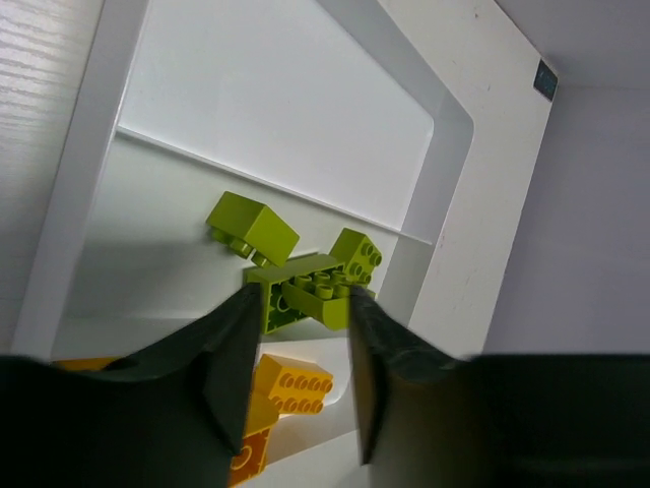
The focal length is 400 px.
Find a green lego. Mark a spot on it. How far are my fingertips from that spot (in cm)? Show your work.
Where the fingertips would meet: pixel (303, 292), depth ~ 14.9 cm
Green lego: pixel (245, 224), depth ~ 18.3 cm
Ahead = object depth - fingertip depth = 18.3 - 14.9 = 3.4 cm
Right of the fingertips ~ -2.8 cm
Down from the fingertips ~ -2.8 cm
Total distance = sqrt(ahead**2 + right**2 + down**2) = sqrt(3.4**2 + (-2.8)**2 + (-2.8)**2) = 5.2 cm
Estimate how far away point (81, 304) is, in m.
0.164
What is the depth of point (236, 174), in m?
0.199
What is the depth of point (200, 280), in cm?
20.6
